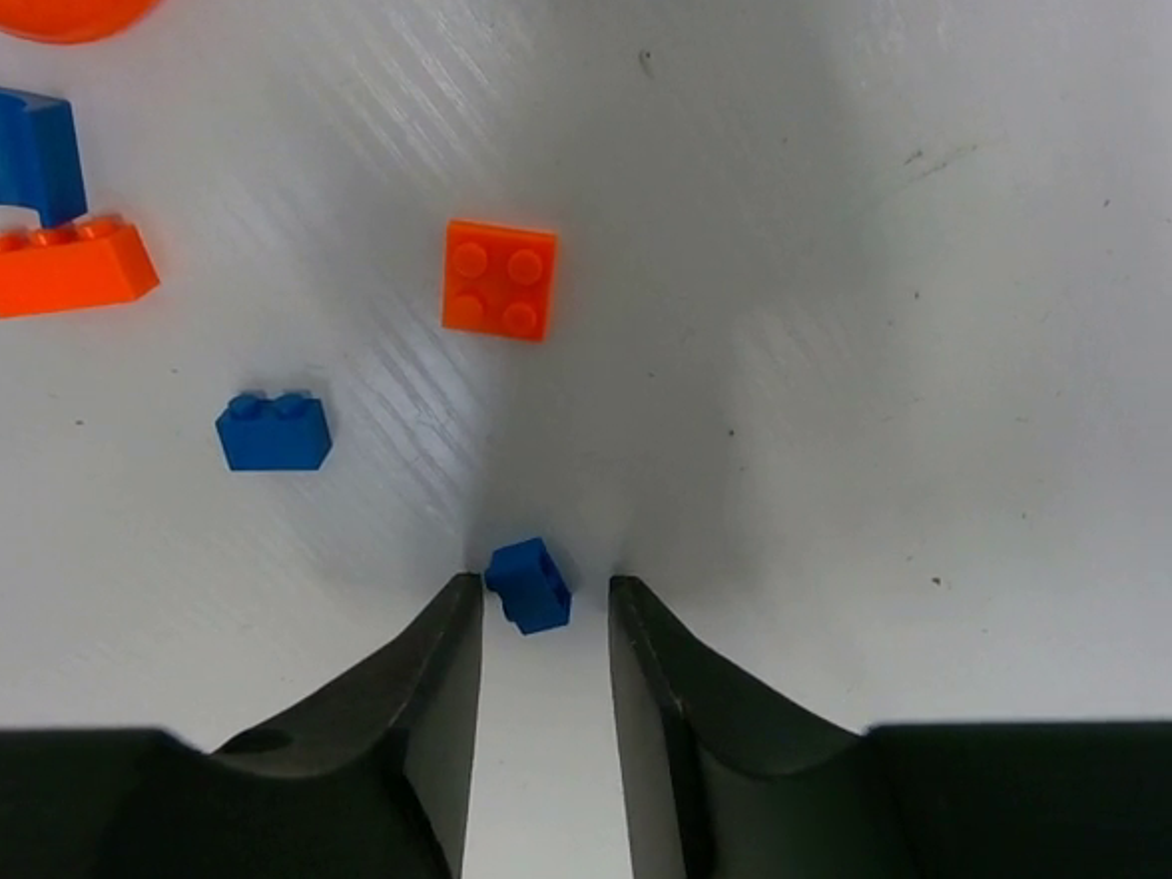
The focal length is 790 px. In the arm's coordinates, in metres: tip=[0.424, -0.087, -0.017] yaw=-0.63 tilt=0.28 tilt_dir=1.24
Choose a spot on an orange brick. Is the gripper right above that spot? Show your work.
Orange brick: pixel (499, 268)
Where the gripper would land: (541, 595)
Error right in the image: about -0.004 m
Error up in the image: about 0.064 m
Image right, in the arm's axes = (cos(yaw), sin(yaw)) = (cos(-0.63), sin(-0.63)) = (0.808, -0.589)
Image up, in the arm's axes = (-sin(yaw), cos(yaw)) = (0.589, 0.808)
Move = error right * image right + error up * image up = -0.004 * (0.808, -0.589) + 0.064 * (0.589, 0.808) = (0.034, 0.054) m
New position = tip + move = (0.424, -0.087) + (0.034, 0.054) = (0.458, -0.033) m
Distance to move = sqrt(0.034^2 + 0.054^2) = 0.064 m
Lined up (within 0.02 m)? 0.064 >= 0.02, so no
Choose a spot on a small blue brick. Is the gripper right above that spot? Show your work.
Small blue brick: pixel (278, 433)
Where the gripper would land: (541, 595)
Error right in the image: about -0.043 m
Error up in the image: about 0.037 m
Image right, in the arm's axes = (cos(yaw), sin(yaw)) = (cos(-0.63), sin(-0.63)) = (0.808, -0.589)
Image up, in the arm's axes = (-sin(yaw), cos(yaw)) = (0.589, 0.808)
Move = error right * image right + error up * image up = -0.043 * (0.808, -0.589) + 0.037 * (0.589, 0.808) = (-0.013, 0.055) m
New position = tip + move = (0.424, -0.087) + (-0.013, 0.055) = (0.411, -0.032) m
Distance to move = sqrt((-0.013)^2 + 0.055^2) = 0.057 m
Lined up (within 0.02 m)? 0.057 >= 0.02, so no
